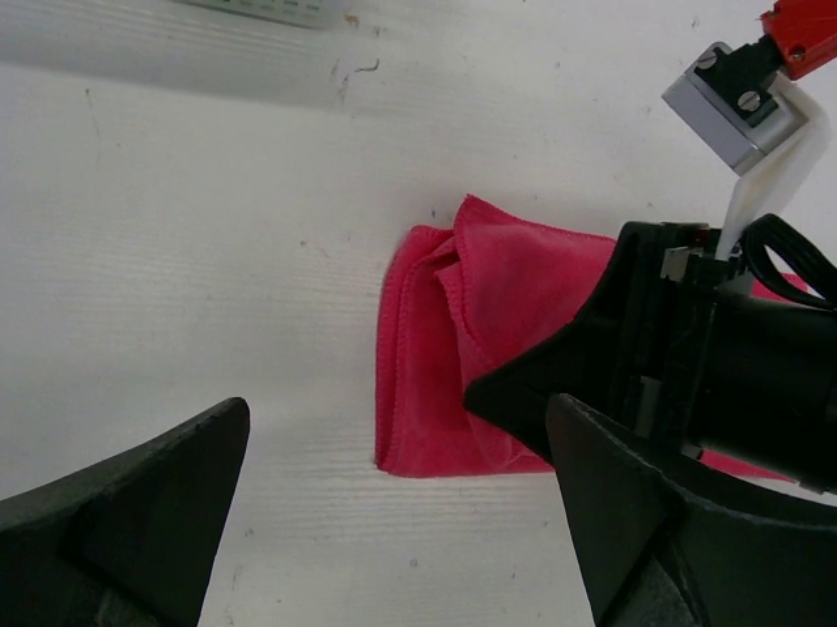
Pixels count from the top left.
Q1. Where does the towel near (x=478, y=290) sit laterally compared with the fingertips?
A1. Right 3.6 centimeters.

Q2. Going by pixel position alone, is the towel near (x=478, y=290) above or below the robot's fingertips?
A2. Above.

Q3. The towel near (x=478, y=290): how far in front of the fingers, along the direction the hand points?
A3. 11.3 centimeters.

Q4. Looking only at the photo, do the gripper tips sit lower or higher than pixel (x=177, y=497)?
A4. Higher.

